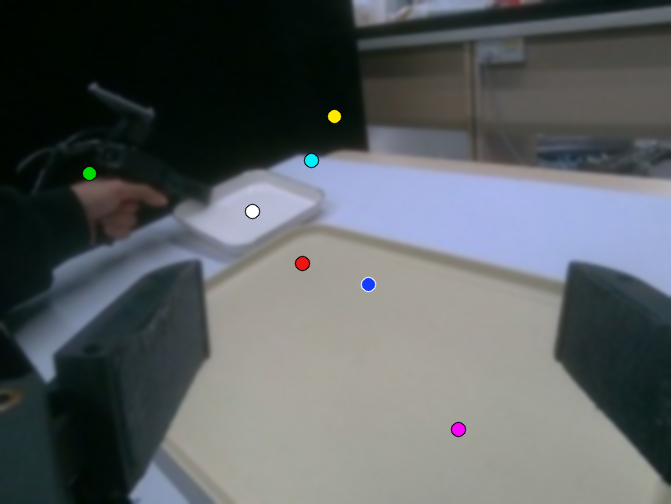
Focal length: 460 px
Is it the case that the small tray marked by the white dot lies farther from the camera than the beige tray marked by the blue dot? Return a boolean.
true
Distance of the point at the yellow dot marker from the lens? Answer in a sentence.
Its depth is about 40.4 inches.
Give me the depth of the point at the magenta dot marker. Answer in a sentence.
I'd say 10.4 inches.
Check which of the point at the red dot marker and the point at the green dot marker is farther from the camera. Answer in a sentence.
My answer is the point at the green dot marker.
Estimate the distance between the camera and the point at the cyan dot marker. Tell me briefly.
Maybe 29.5 inches.
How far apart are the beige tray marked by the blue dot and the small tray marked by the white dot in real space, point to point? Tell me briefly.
Just about 9.9 inches.
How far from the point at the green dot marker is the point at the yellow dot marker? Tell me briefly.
Roughly 23.9 inches.
